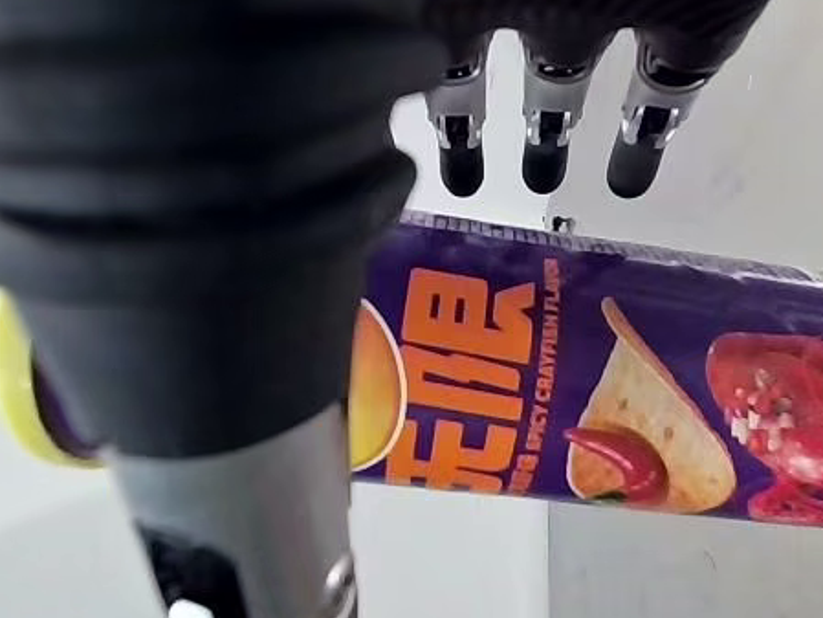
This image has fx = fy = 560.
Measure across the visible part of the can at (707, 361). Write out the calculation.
Real span ≈ 5.3 cm
Opposite edges: (692, 512), (719, 258)
Span in pixels = √((719 - 692)² + (512 - 258)²) = 255 px
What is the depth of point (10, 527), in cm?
45.3
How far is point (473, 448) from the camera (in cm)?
10.6
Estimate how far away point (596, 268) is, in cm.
11.2
